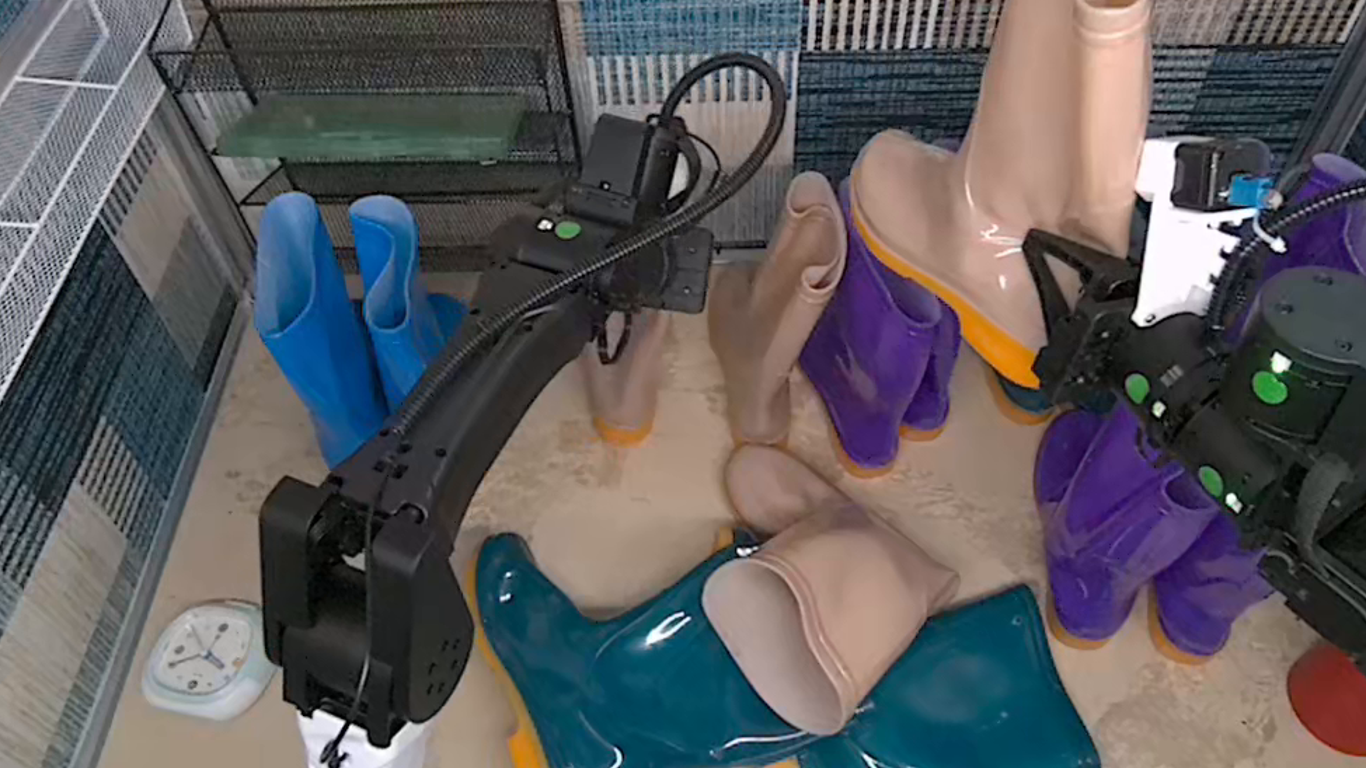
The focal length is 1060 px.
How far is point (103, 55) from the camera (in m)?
0.927
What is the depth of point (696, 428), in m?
1.085
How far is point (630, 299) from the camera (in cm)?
68.9
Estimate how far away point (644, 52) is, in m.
1.071
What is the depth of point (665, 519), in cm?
101.1
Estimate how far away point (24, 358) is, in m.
0.711
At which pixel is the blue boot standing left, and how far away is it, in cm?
(303, 309), 82.6 cm
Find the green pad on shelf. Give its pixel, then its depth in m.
(271, 126), 0.997 m
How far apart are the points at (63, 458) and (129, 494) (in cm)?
11.1
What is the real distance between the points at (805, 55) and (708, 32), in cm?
10.2
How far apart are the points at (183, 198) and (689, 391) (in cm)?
57.9
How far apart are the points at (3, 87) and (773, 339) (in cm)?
62.9
